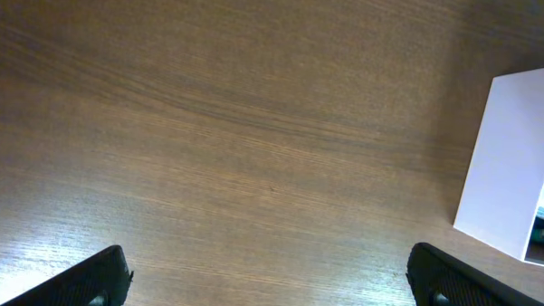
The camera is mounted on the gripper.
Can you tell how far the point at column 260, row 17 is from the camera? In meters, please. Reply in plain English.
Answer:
Looks like 0.324 meters.
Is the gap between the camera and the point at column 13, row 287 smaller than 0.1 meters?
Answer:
No
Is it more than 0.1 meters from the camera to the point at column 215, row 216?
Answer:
Yes
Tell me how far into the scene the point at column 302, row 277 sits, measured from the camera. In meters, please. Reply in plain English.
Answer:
It's roughly 0.357 meters from the lens.
